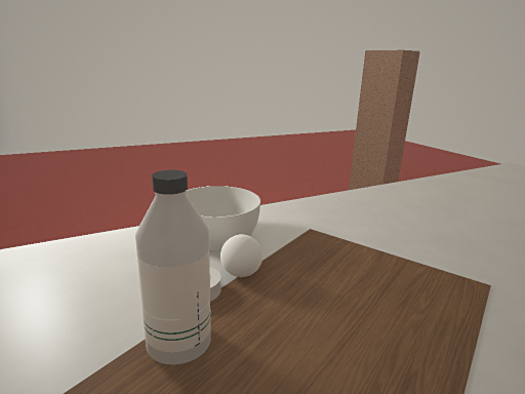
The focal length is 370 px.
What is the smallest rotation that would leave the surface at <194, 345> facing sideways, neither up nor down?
1°.
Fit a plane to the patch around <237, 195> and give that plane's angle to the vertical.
4°.
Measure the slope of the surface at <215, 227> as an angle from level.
85°.
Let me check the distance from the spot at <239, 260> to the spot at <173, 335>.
14.6 centimeters.
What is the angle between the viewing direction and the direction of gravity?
70°.
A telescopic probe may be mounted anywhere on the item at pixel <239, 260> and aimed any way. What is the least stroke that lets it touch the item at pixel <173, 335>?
8.1 centimeters.
